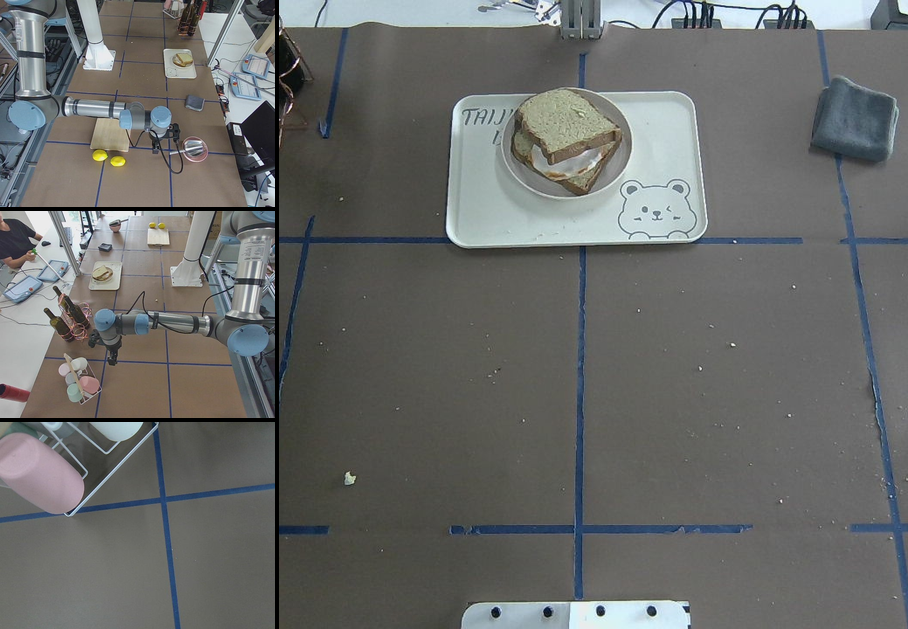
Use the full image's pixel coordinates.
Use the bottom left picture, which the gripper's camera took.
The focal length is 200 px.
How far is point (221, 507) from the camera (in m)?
0.351
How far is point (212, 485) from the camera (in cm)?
35.0
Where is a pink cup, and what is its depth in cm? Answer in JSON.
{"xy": [38, 473], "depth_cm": 21.9}
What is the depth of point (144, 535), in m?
0.361
